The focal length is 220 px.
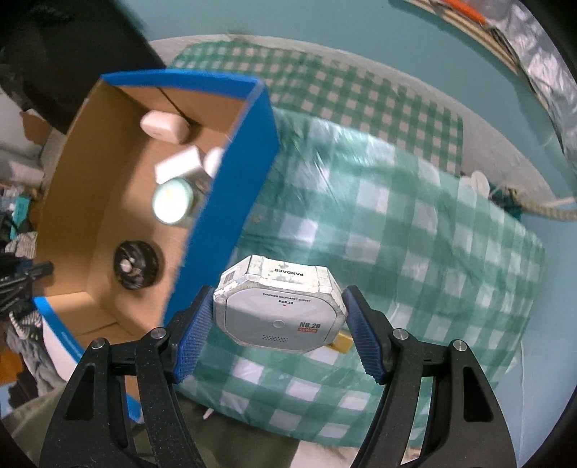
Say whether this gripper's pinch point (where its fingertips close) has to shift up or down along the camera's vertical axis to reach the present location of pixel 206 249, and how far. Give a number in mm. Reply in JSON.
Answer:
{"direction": "up", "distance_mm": 25}

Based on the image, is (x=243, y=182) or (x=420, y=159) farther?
(x=420, y=159)

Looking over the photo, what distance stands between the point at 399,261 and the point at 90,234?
40.7cm

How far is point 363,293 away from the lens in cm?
21.4

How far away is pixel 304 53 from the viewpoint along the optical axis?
1.881 feet

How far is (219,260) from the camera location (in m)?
0.190

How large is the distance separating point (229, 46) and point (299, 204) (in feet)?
2.691

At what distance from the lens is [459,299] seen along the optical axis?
19.8 centimetres

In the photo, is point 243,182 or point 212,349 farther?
point 212,349

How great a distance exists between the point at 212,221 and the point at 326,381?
21.3 centimetres

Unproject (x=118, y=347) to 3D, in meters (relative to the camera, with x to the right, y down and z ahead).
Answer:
(-0.065, 0.046, 0.063)

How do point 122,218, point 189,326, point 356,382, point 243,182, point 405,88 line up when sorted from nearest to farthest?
point 189,326, point 243,182, point 356,382, point 122,218, point 405,88

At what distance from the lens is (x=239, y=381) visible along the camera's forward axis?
0.219 metres

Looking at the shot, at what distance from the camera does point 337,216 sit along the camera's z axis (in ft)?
0.730

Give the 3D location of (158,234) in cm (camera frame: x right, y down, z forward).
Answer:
(-14.6, 0.2, 24.0)

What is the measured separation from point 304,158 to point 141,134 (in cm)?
23.8

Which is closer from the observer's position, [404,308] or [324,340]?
[324,340]

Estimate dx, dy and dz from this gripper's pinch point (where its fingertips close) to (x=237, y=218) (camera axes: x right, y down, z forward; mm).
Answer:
(-38, -49, 66)

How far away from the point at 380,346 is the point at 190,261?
0.114 metres

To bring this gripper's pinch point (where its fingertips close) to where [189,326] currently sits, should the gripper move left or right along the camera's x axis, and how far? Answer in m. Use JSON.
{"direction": "left", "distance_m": 0.037}

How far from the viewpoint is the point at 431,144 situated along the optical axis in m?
0.530

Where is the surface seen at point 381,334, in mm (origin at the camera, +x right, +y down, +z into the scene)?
(39, 39, 73)

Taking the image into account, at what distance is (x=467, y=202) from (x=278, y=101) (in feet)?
1.864

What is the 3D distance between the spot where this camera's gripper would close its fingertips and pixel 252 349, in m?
0.134

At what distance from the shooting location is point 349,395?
0.668ft

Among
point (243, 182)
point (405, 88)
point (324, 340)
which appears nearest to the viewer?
point (324, 340)

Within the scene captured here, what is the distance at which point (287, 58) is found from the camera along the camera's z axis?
0.584m
